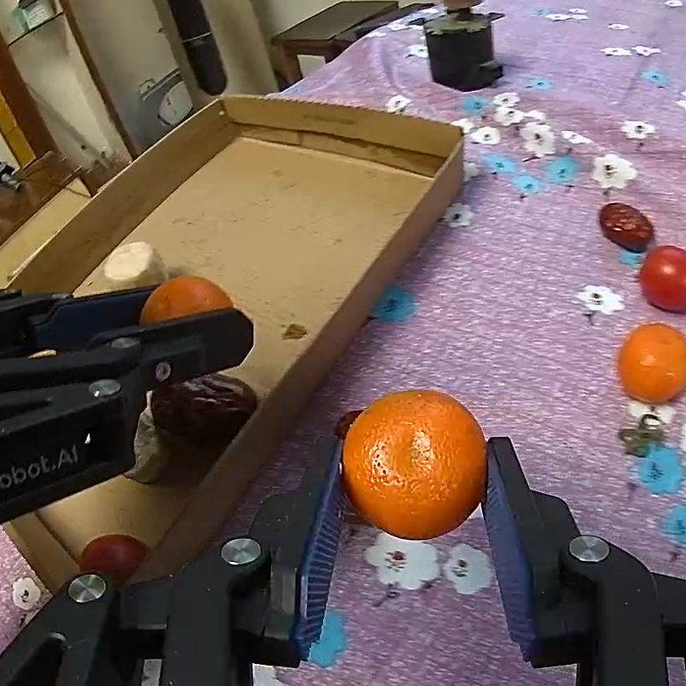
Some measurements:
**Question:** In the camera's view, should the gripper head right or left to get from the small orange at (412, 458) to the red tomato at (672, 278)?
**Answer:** right

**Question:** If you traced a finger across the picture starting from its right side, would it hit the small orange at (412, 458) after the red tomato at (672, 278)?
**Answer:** yes

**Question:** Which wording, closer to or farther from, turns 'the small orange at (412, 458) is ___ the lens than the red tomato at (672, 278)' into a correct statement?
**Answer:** closer to

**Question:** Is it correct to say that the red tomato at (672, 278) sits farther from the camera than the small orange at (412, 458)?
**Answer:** yes

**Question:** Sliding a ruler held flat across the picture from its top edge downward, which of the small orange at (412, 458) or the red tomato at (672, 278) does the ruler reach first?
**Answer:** the red tomato

